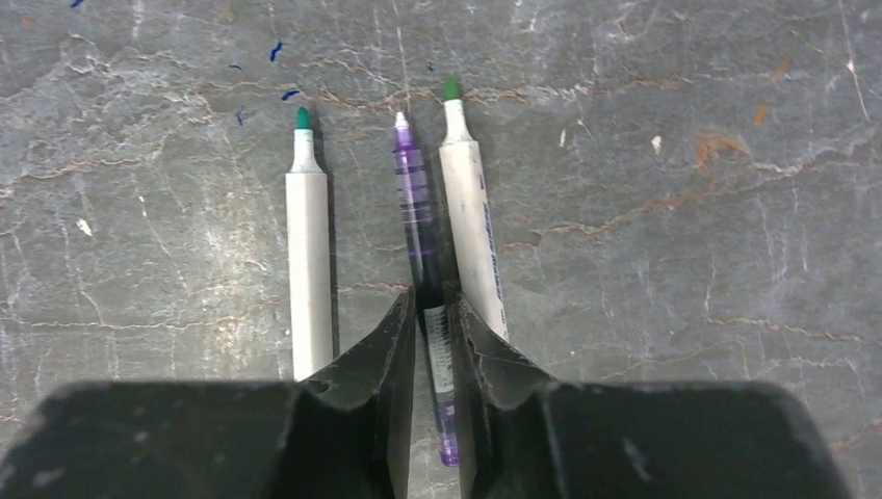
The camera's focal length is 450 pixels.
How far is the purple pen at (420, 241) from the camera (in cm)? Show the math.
Physical span ~ 12.2 cm
Edges: (404, 116), (451, 466)
Span in the image = sqrt((451 - 404)**2 + (466 - 116)**2) = 353 px
Depth = focal length * physical span / span in the image = 450 * 12.2 / 353 = 15.6 cm
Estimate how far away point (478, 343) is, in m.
0.099
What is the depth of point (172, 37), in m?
0.136
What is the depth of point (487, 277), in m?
0.148
